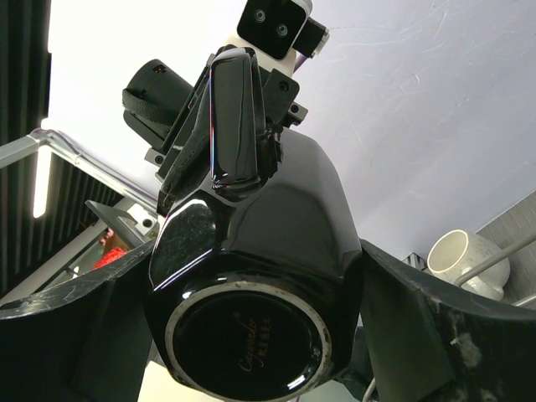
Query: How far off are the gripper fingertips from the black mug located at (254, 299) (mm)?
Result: Something like 67 millimetres.
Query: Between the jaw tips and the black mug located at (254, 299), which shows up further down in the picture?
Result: In the picture, the black mug located at (254, 299) appears further down.
